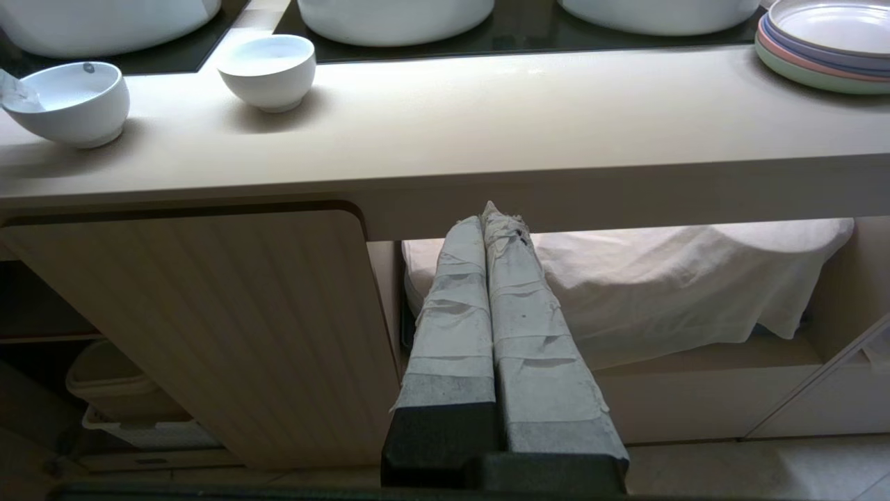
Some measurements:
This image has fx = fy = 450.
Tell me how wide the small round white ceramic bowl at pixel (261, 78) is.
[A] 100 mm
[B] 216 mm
A
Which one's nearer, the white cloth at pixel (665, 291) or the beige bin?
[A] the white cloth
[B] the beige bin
A
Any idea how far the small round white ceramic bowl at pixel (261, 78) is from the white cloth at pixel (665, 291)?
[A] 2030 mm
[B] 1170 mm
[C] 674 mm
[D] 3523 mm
C
